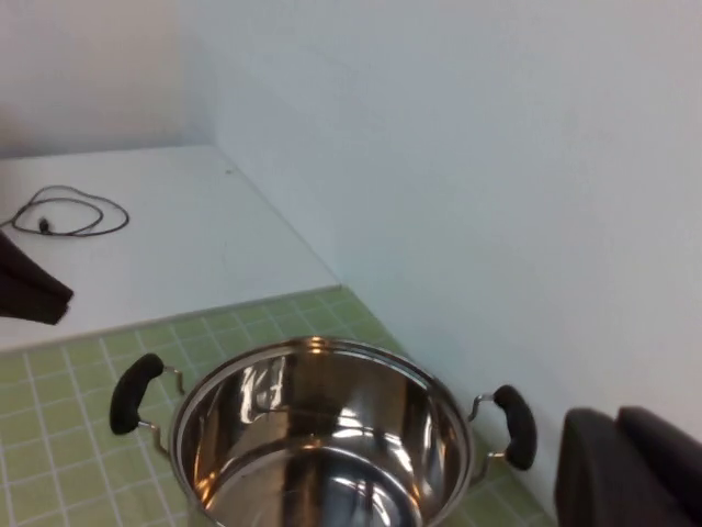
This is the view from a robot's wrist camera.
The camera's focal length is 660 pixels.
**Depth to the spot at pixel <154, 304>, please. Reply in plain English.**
Seen from the camera, the spot at pixel <154, 304> lies at a depth of 0.880 m.

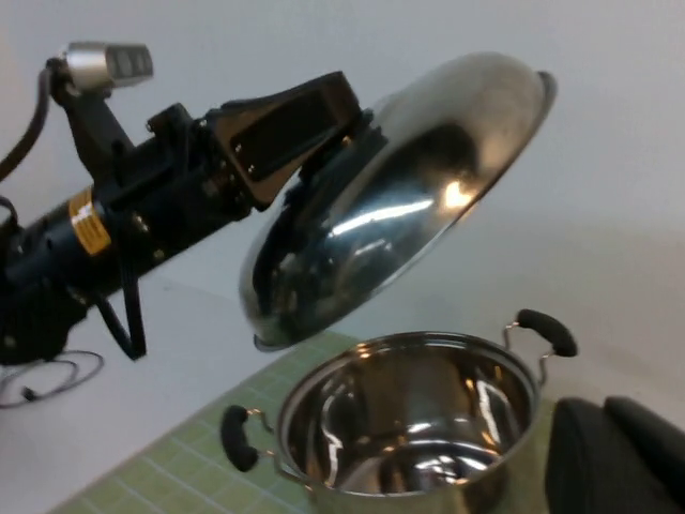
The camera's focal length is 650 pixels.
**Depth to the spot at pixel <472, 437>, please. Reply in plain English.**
Seen from the camera, the spot at pixel <472, 437> lies at a depth of 0.673 m.

